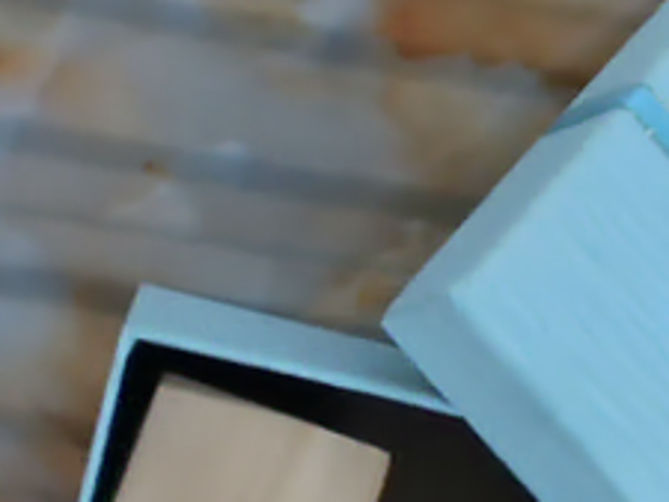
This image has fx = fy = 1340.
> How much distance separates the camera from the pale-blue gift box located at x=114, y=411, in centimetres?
Its depth is about 30.9 centimeters.
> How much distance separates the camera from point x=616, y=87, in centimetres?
Its depth is about 32.6 centimeters.
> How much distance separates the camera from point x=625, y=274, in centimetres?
Its depth is about 30.0 centimeters.
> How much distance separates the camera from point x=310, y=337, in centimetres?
Its depth is about 35.3 centimeters.
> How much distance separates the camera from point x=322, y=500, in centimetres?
Its depth is about 32.0 centimeters.
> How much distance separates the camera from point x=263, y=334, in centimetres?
Its depth is about 33.9 centimeters.
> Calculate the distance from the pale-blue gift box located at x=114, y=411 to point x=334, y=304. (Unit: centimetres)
About 8.9 centimeters apart.
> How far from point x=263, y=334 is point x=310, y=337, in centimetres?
Straight line: 1.9 centimeters.
